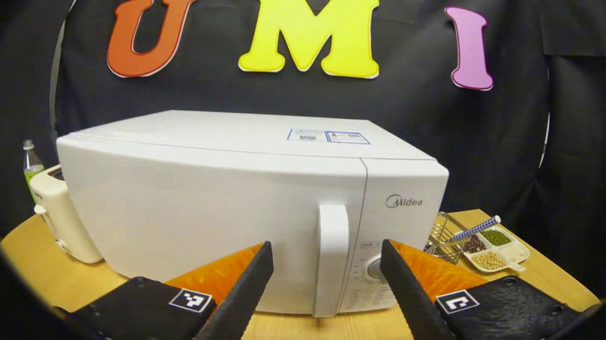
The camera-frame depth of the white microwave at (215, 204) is 17.0 cm.
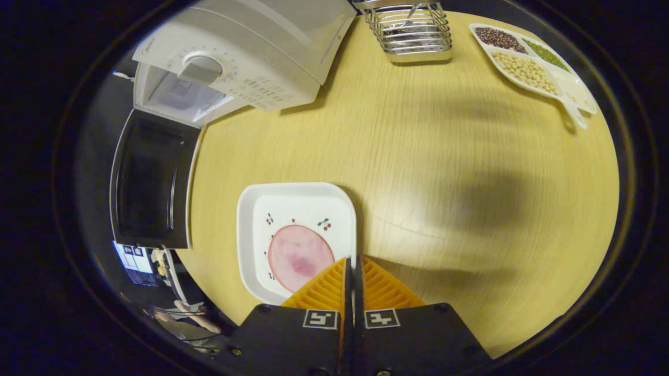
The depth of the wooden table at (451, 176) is 11.7 cm.
